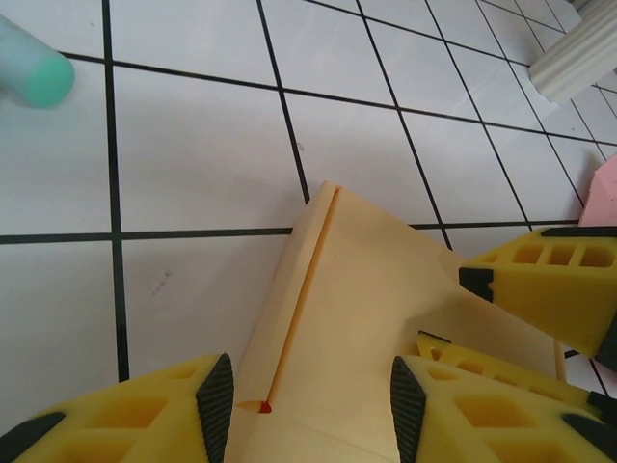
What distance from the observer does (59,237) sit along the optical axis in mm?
155

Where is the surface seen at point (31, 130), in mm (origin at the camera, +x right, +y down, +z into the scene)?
(-122, -46, 168)

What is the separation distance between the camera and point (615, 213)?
1.219ft

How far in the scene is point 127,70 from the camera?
0.663 feet

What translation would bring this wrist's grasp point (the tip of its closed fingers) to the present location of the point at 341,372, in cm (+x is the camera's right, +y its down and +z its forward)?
(1.2, 1.7, 4.7)

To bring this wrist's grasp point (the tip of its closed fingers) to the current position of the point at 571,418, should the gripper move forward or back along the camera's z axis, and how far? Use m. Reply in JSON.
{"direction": "back", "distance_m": 0.032}

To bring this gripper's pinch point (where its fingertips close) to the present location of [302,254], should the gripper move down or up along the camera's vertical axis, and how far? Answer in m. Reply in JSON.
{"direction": "up", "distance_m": 0.026}

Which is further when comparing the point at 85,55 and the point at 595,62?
the point at 595,62

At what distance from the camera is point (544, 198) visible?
335 millimetres

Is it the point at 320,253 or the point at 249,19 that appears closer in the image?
the point at 320,253

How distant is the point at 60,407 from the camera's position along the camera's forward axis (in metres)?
0.065

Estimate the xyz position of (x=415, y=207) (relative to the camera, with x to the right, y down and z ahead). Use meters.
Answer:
(0.073, -0.017, 0.256)

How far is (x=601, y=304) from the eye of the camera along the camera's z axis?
13.5cm

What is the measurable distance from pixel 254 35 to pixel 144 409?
251 millimetres

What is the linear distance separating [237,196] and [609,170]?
15.67 inches

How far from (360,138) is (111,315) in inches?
7.33

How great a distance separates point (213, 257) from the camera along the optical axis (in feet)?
0.593

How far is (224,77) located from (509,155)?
0.257 metres

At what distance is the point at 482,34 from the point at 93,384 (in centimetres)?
48.4

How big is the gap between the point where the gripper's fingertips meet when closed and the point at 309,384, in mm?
44

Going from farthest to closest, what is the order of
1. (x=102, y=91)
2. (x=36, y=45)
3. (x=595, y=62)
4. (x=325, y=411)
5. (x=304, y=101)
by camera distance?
(x=595, y=62)
(x=304, y=101)
(x=102, y=91)
(x=36, y=45)
(x=325, y=411)

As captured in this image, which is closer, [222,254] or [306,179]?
[222,254]

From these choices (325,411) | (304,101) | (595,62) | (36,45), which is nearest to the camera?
(325,411)

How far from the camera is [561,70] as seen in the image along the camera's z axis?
401mm

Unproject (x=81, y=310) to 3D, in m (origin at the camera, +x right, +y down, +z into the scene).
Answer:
(-0.088, 0.030, 0.148)

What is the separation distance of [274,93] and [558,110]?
36.2 cm

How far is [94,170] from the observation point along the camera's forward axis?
0.173m
